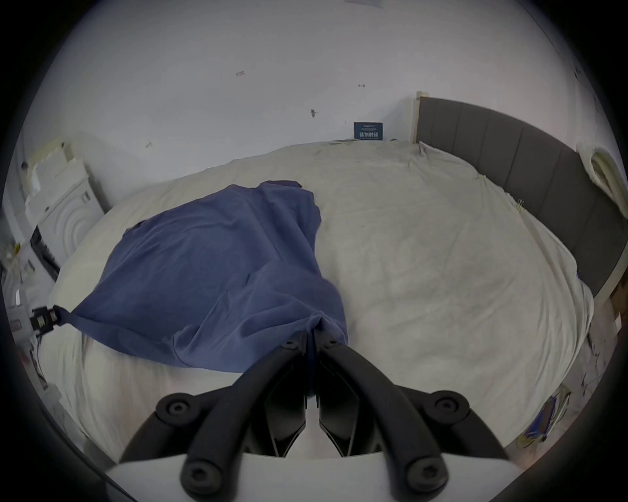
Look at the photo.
Measured in 3D, the distance from the spot at pixel 390,230 to the spot at pixel 322,246 is thirteen centimetres.
The spot at pixel 402,220 has a depth from the camera of thirty-five centimetres.
Of the spot at pixel 390,230 and the spot at pixel 414,187, the one with the larger depth is the spot at pixel 414,187.
